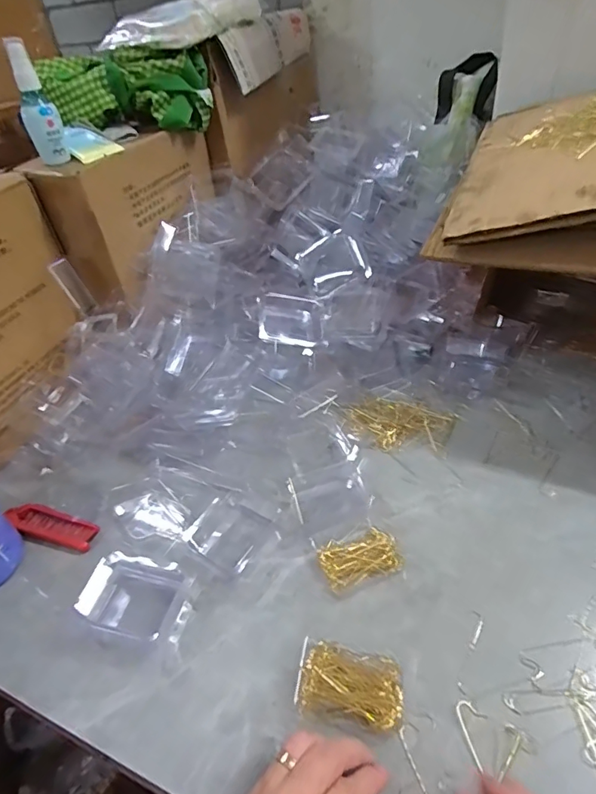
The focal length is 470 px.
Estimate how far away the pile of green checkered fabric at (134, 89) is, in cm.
64.6
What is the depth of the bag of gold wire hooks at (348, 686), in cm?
34.2
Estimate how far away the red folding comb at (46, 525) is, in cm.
48.3
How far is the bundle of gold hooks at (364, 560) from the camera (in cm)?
42.6
